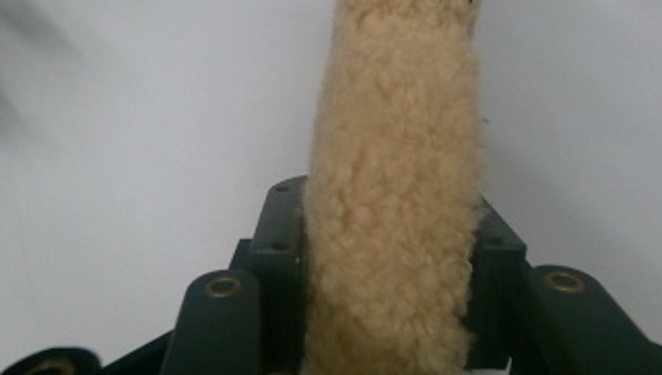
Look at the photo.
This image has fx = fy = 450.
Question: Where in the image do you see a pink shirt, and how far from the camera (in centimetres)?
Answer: Not visible

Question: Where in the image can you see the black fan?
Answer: Not visible

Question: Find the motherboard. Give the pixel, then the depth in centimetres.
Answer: Not in view

